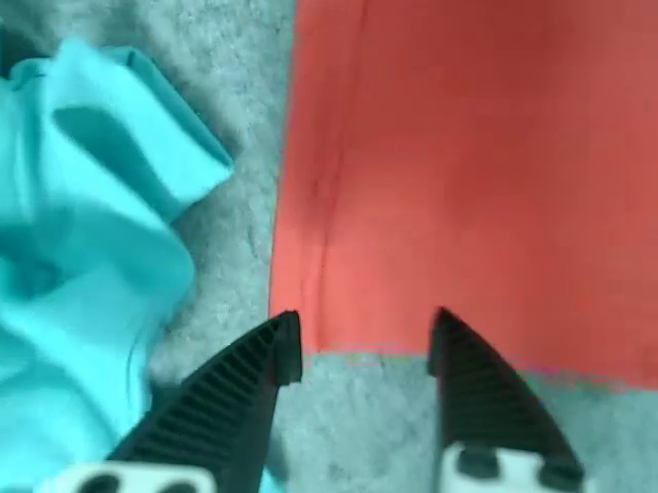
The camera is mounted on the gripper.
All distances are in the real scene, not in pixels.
range the spot at column 655, row 134 to the spot at column 642, row 412: 115 mm
the spot at column 642, row 412 depth (from camera): 192 mm
viewer distance to the spot at column 650, row 335: 179 mm
